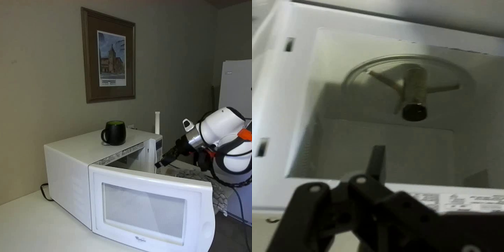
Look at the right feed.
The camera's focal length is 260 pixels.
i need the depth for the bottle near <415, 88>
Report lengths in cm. 45.3 cm.
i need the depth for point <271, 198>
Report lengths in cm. 29.7 cm.
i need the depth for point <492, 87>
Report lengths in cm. 50.3 cm.
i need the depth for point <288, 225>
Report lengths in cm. 9.1 cm.
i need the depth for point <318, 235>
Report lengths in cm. 9.2 cm.
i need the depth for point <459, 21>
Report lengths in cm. 40.8 cm.
